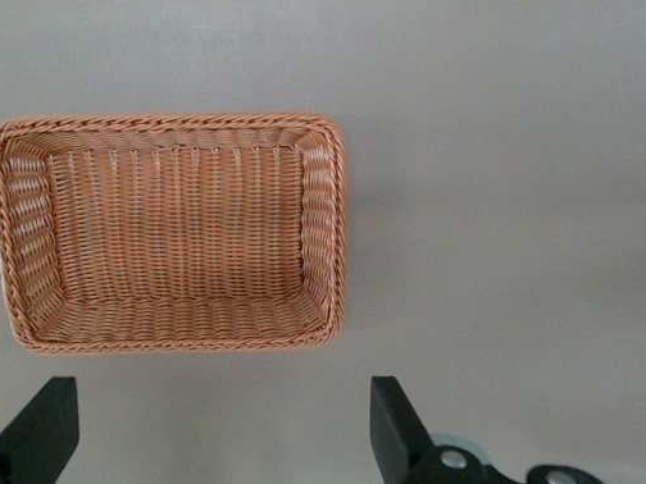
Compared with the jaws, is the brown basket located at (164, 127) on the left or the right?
With the gripper as reference, the brown basket sits to the left.

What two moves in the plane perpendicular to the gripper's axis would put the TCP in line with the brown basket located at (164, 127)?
The in-plane displacement from the gripper axis to the brown basket located at (164, 127) amounts to 8 cm left and 10 cm up.

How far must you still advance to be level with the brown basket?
The approach depth from the fingertips to the brown basket is about 32 cm.

